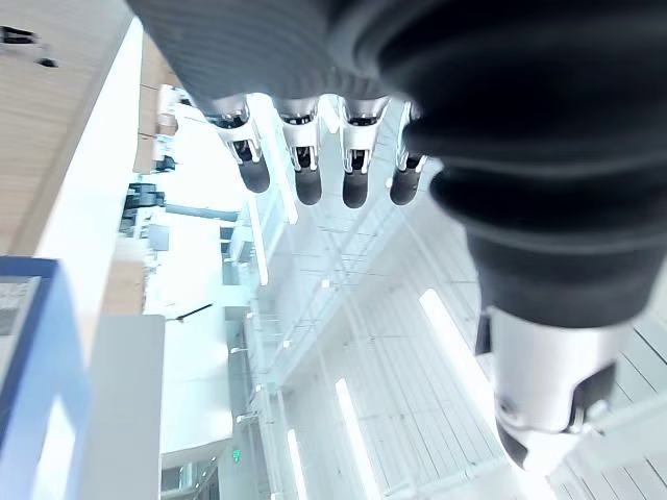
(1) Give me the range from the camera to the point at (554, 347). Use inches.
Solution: about 5.3 in
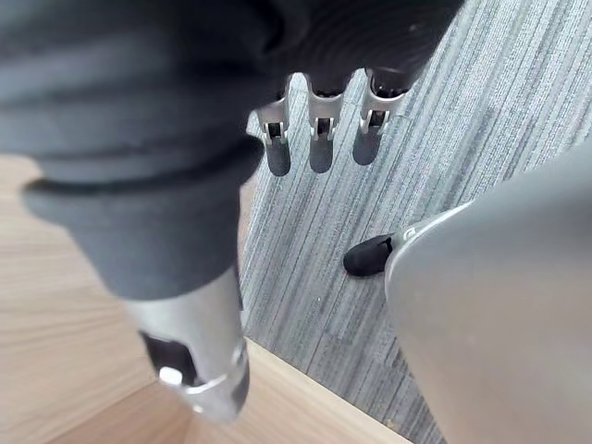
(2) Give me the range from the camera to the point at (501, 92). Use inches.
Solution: about 20.1 in
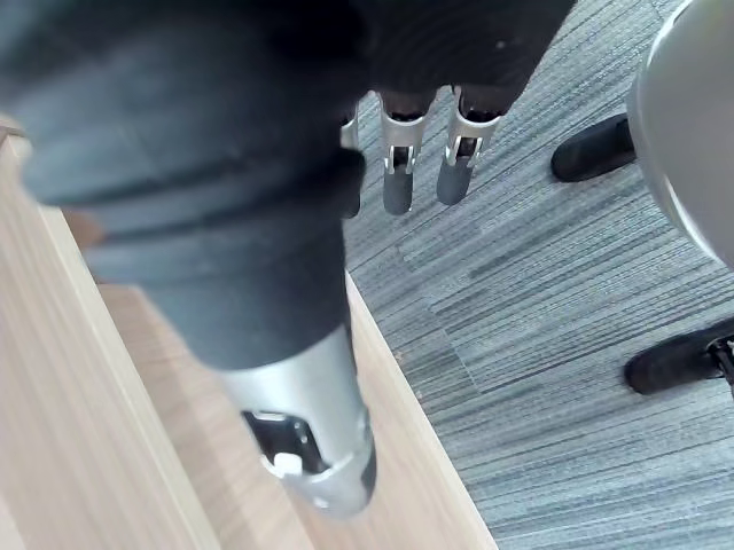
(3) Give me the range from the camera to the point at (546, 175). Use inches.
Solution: about 21.4 in
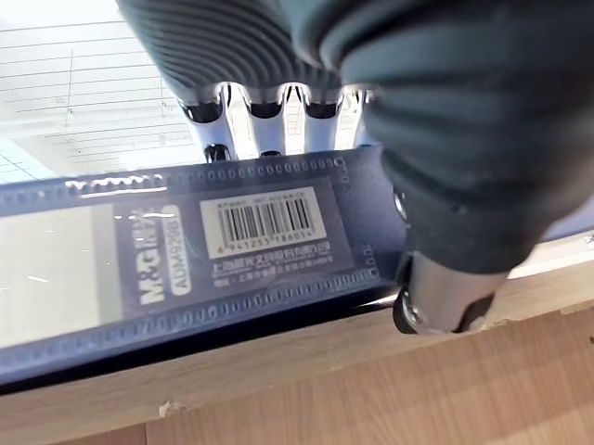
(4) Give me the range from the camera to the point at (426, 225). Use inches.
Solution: about 2.7 in
